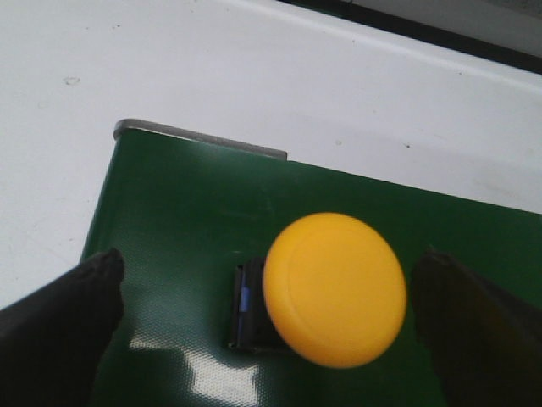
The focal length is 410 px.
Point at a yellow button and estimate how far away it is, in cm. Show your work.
Location: (335, 290)
Opposite edges: (334, 214), (334, 366)
Span in the image = 366 - 214 = 152 px
Actual span ≈ 3.7 cm
Depth = focal length × actual span / span in the image = 410 × 3.7 / 152 = 10.0 cm
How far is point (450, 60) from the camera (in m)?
0.354
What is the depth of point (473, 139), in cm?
32.5
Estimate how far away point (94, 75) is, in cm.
27.1
